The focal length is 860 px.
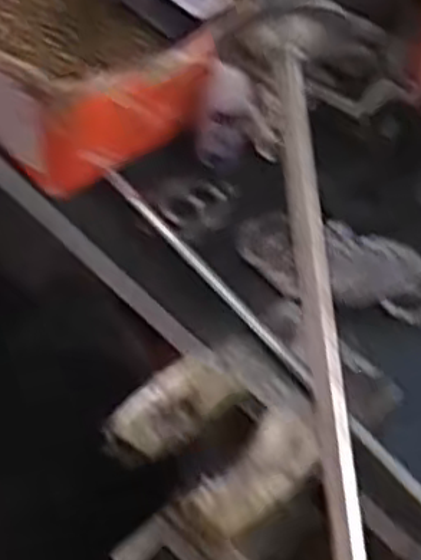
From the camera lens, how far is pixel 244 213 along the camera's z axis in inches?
19.33

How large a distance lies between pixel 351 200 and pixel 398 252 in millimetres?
46

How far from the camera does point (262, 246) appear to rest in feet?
1.544

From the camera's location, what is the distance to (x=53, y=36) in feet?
1.668

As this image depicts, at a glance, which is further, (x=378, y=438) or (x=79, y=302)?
(x=79, y=302)

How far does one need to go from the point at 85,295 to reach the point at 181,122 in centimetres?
53.1

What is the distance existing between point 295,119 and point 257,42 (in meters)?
0.025

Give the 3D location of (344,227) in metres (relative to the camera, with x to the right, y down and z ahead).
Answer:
(0.075, -0.029, 0.489)

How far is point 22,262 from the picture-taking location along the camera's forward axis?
3.173 ft

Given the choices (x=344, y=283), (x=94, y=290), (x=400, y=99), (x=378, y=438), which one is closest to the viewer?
(x=378, y=438)

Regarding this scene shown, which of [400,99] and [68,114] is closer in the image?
[68,114]

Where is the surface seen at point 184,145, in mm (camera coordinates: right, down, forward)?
(-15, -77, 503)

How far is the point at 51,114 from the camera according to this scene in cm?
43.5

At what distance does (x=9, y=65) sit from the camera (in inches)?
16.72

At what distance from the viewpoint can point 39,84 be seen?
1.391 ft

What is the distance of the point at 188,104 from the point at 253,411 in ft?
0.583

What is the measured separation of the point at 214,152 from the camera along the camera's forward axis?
1.655 ft

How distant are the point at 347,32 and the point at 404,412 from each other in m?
0.257

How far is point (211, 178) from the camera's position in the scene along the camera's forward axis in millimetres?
503

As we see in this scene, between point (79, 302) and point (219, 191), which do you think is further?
point (79, 302)

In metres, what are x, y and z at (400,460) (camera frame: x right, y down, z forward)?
(0.089, 0.084, 0.400)

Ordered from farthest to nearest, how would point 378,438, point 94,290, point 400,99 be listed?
point 94,290, point 400,99, point 378,438
